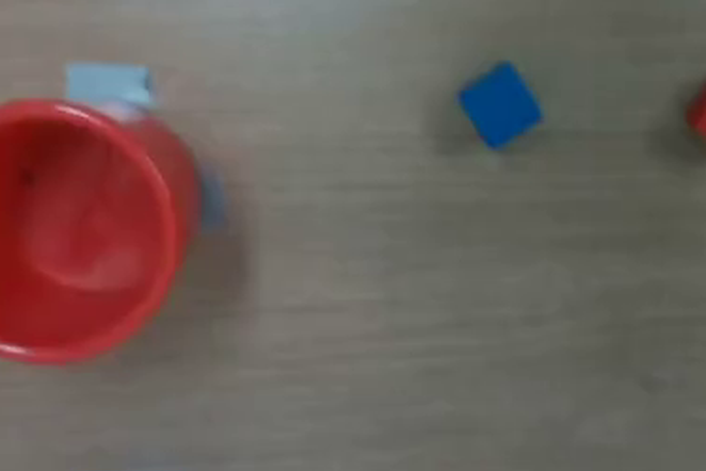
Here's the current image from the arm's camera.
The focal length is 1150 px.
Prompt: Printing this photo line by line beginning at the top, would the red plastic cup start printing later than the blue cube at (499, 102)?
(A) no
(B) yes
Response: B

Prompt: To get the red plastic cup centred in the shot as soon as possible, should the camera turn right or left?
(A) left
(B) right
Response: A

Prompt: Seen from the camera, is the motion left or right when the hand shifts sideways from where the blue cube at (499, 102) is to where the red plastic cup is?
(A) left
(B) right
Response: A

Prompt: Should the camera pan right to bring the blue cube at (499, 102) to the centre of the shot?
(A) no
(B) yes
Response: B

